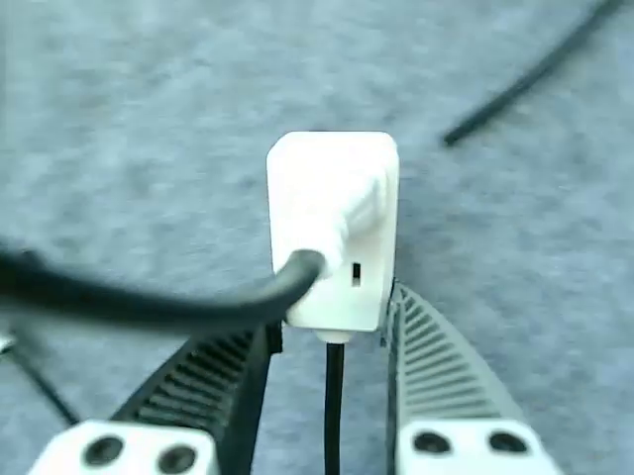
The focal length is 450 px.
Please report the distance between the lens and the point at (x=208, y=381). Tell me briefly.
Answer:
About 90 mm.
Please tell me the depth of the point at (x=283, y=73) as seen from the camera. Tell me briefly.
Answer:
Roughly 143 mm from the viewpoint.
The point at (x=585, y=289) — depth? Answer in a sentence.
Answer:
The depth is 147 mm.
